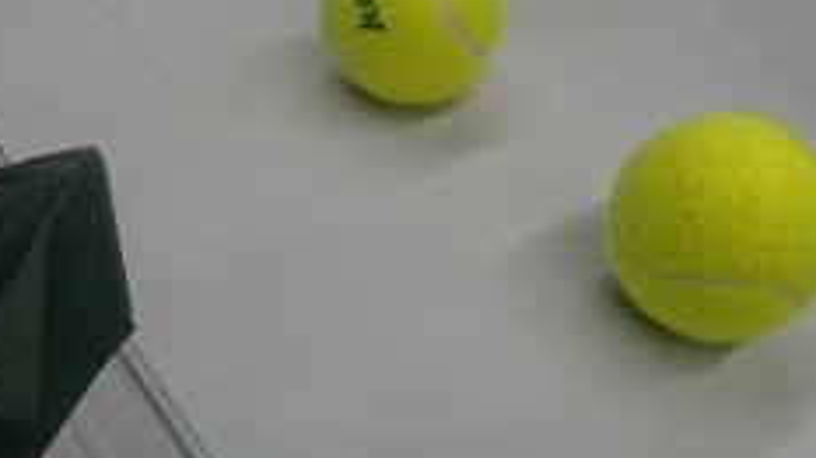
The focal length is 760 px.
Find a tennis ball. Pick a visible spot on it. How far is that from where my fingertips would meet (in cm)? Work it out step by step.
Where the fingertips would meet: pixel (499, 191), depth ≈ 10.8 cm
Tennis ball: pixel (726, 204), depth ≈ 19.9 cm
Forward = object depth − fingertip depth = 19.9 − 10.8 = 9.1 cm
Right of the fingertips ≈ 6.3 cm
Down from the fingertips ≈ -0.1 cm
Straight-line distance = √(forward² + right² + down²) = √(9.1² + 6.3² + (-0.1)²) = 11.1 cm
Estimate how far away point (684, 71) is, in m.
0.363
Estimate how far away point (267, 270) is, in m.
0.228
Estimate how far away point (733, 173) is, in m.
0.201
